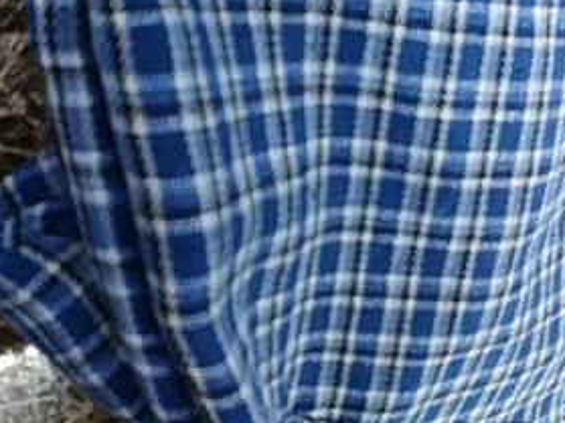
<question>How much distance separates the camera from the blue shirt at <458, 88>?
a: 11.7 centimetres
b: 16.7 centimetres
c: 8.1 centimetres
d: 24.1 centimetres</question>
<answer>c: 8.1 centimetres</answer>
<question>For this image, determine the depth of pixel <549, 249>.
a: 10.4 centimetres
b: 5.3 centimetres
c: 2.7 centimetres</question>
<answer>a: 10.4 centimetres</answer>
<question>Depth to pixel <412, 136>, please.
a: 5.8 centimetres
b: 8.3 centimetres</question>
<answer>b: 8.3 centimetres</answer>
<question>Depth of pixel <264, 312> from the viewer?
a: 8.2 centimetres
b: 4.1 centimetres</question>
<answer>a: 8.2 centimetres</answer>
